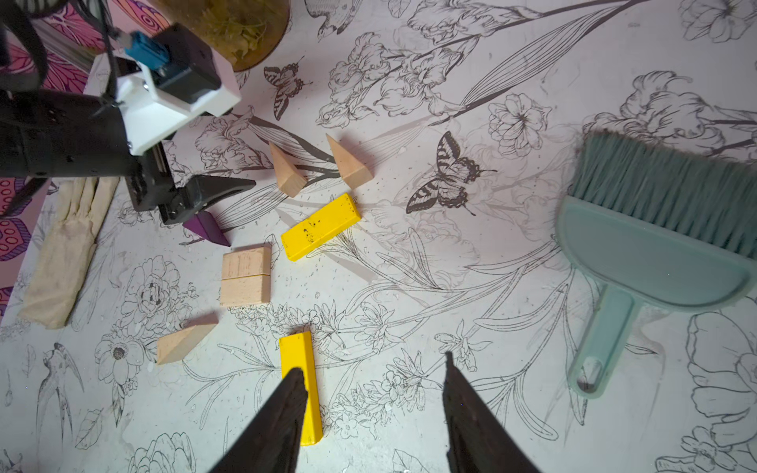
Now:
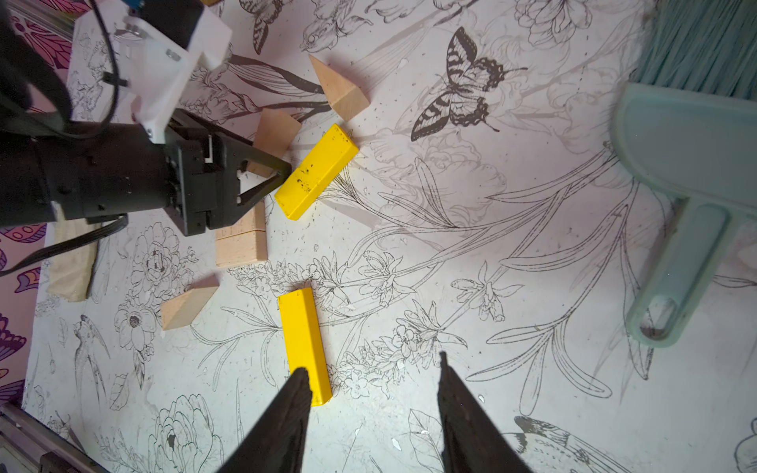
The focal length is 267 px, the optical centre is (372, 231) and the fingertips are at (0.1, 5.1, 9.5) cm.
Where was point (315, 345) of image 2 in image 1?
[311, 384]
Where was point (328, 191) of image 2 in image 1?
[331, 246]
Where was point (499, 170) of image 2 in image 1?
[475, 246]
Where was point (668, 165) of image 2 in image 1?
[594, 258]
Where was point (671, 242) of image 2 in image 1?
[596, 316]
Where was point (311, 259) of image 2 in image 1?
[312, 305]
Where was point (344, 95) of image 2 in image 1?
[355, 171]
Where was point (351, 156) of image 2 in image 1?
[355, 219]
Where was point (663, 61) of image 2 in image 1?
[589, 183]
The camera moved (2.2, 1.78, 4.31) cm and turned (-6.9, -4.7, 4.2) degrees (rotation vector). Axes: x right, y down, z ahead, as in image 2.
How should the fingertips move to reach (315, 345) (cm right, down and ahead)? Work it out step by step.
Match in image 1: (311, 384)
Lens distortion: small
With the camera's turn undone = (311, 384) rotated by (6.9, 4.7, -4.2) degrees = (346, 345)
Shift in x = 346 - 315 = 31 px
Pixels from centre = 346 - 372 = -26 px
Depth = (focal length · move right - pixels from centre · move ahead) / shift = (267 · 2.2 - (-26) · 4.31) / 31 = (587.4 - (-112.06)) / 31 = 699.46 / 31 = 22.6 cm
Right of the camera ≈ -4.9 cm
Down from the camera ≈ 8.9 cm
From the fingertips = (right, down, depth) - fingertips = (-4.9, 8.9, 22.6) - (0.1, 5.1, 9.5) = (-5.0, 3.8, 13.1) cm
Between the fingers? no
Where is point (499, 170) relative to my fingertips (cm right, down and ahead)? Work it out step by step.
Match in image 1: (475, 246)
Lens distortion: small, but non-square pixels can throw off triangulation
Depth by eye ≈ 19.7 cm
Right of the camera ≈ 9.4 cm
Down from the camera ≈ -4.2 cm
From the fingertips = (right, down, depth) - fingertips = (9.4, -4.2, 19.7) - (0.1, 5.1, 9.5) = (9.3, -9.3, 10.2) cm
Between the fingers? no
